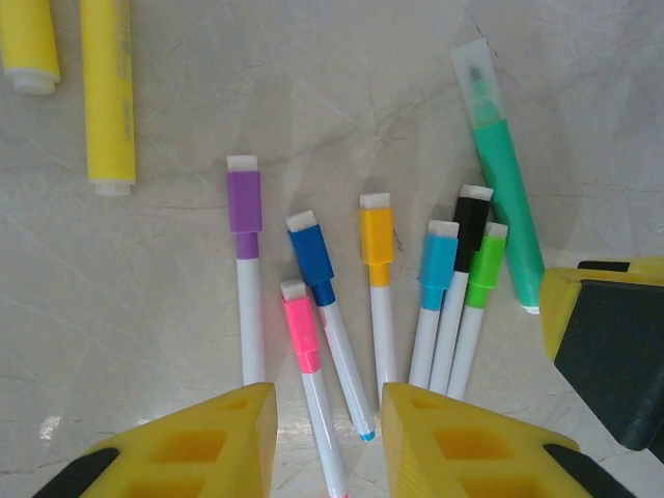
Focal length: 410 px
- Is the orange-yellow cap at <376, 242> to the left of the parallel jaws? Answer yes or no.
- no
- which way from the pink cap at <299, 330> are the jaws in the image, right or left?
- right
- Straight-line distance from the fingertips of the gripper to the pink-capped pen at <313, 416>: at most 6 cm? Answer yes or no.
- no
- Where is the purple cap at <244, 208> relative to the blue-capped pen at <344, 377> in the image, left or right?
- left
- Determine whether the gripper, moving straight ahead, would miss the blue cap at <312, 260> by more than 2 cm. Is it so? Answer yes or no.
- no
- Toward the blue-capped pen at <344, 377> in the image: is the blue cap at <312, 260> moved up or down?
- down
